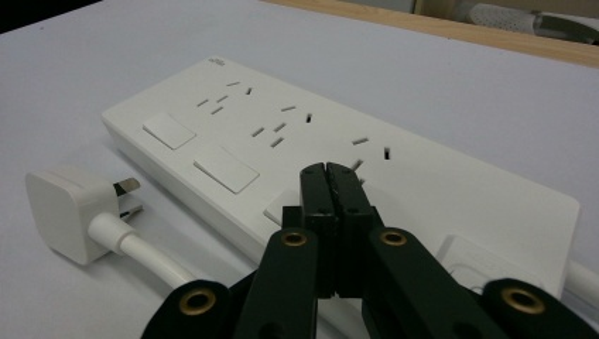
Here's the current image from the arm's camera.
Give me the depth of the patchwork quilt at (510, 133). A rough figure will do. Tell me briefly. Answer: I can't see the patchwork quilt here.
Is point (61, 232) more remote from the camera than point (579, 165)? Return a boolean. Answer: False
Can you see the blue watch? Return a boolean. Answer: False
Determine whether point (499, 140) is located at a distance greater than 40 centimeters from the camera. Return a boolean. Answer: False
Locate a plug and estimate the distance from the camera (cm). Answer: (64, 212), 12 centimeters
